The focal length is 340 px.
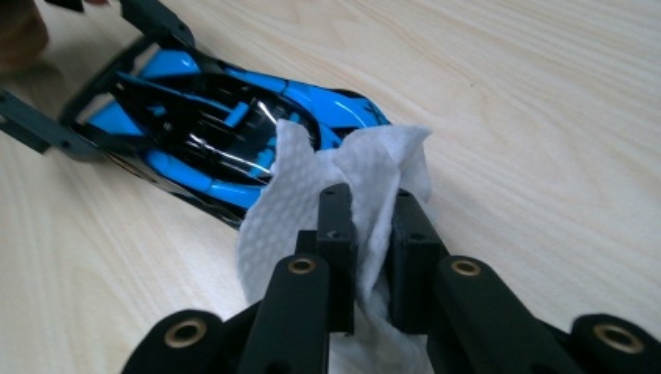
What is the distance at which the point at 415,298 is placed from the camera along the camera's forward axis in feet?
0.239

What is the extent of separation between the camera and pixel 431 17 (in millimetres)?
188

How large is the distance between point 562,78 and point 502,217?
77 millimetres

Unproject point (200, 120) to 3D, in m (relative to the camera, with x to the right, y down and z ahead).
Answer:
(-0.056, -0.029, 0.146)

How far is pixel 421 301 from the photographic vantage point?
0.239ft

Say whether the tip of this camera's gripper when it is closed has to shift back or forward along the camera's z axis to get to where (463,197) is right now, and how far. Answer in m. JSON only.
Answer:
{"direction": "forward", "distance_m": 0.018}

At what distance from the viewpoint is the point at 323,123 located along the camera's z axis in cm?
13.0

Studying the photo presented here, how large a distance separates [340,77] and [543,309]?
5.28 inches

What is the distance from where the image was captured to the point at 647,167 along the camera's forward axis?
0.405 feet

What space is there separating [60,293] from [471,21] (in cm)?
23.4

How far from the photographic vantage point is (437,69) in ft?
0.549

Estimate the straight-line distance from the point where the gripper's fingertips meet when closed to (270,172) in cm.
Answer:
3.6

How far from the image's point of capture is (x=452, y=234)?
12.4 cm

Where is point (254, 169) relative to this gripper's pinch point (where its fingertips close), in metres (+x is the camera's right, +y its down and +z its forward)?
(-0.038, -0.014, 0.021)

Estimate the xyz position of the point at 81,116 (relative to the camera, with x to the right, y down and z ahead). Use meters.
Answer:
(-0.112, -0.032, 0.152)

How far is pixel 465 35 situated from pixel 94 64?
0.233 meters

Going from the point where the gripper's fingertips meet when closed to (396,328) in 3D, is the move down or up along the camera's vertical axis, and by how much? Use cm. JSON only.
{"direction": "down", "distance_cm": 2.5}

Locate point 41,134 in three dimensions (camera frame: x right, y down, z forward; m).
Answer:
(-0.120, -0.022, 0.139)

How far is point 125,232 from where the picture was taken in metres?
0.150

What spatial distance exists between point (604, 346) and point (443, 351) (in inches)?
1.00

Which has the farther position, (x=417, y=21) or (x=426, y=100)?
(x=417, y=21)

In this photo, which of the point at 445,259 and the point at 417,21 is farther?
the point at 417,21

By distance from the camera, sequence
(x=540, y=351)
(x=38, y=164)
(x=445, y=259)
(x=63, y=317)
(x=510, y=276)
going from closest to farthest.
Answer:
(x=540, y=351) → (x=445, y=259) → (x=510, y=276) → (x=63, y=317) → (x=38, y=164)

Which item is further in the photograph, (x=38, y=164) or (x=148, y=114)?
(x=38, y=164)

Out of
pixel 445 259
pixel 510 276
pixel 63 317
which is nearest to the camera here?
pixel 445 259

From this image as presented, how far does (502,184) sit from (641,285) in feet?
0.166

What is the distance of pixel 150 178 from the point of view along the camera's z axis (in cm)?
14.9
